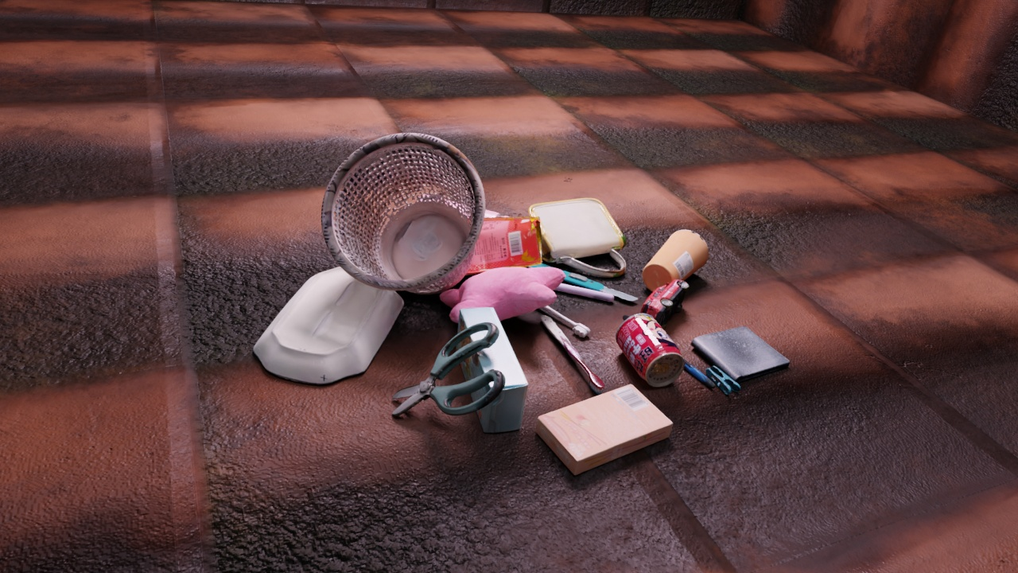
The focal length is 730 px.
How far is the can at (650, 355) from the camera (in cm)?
103.5
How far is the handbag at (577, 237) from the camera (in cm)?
130.0
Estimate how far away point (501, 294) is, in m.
1.06
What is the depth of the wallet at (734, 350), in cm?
110.1
